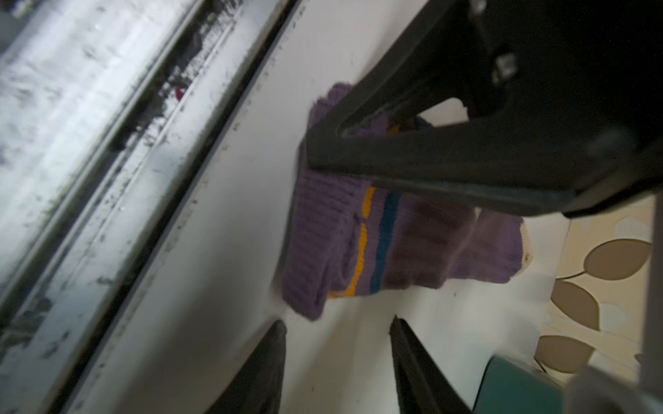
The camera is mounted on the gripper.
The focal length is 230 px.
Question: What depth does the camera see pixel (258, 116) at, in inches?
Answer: about 3.4 in

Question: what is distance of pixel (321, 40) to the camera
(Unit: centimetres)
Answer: about 9.8 cm

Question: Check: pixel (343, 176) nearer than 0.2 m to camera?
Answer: yes

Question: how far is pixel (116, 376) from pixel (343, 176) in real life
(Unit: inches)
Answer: about 3.7 in

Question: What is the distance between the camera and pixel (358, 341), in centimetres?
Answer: about 14.0 cm

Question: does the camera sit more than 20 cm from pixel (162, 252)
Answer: no

